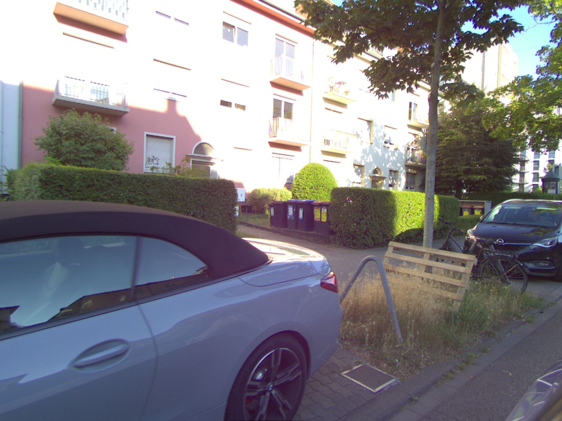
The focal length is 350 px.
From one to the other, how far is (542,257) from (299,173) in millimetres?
11661

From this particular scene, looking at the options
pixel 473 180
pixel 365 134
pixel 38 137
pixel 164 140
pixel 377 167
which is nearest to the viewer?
pixel 38 137

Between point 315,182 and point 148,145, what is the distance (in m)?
7.62

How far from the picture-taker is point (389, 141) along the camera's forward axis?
2513 centimetres

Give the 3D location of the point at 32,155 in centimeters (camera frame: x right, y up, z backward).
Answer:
(-818, 175, -1117)

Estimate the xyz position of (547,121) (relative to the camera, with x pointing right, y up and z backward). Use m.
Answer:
(13.10, 4.22, -17.58)

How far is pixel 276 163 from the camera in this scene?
18.4m

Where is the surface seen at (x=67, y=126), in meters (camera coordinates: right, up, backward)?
(-6.08, 2.29, -9.68)

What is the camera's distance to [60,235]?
1504 millimetres

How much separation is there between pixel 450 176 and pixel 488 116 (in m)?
8.57

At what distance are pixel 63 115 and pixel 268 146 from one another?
9.73 meters

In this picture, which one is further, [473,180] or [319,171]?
[473,180]

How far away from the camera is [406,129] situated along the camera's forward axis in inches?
1033

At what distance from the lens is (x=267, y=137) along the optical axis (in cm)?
1759

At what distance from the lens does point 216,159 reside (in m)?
15.7

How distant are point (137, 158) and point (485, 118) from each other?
16464 millimetres

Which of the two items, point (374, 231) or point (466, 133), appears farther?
point (466, 133)

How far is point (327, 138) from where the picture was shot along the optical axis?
21138 mm

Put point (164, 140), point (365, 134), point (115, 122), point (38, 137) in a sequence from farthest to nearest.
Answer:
point (365, 134) > point (164, 140) > point (115, 122) > point (38, 137)

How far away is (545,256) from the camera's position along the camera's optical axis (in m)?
6.86

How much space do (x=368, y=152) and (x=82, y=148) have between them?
59.1 ft

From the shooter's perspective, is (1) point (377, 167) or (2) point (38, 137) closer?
(2) point (38, 137)

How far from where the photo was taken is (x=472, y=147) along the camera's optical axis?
24586mm
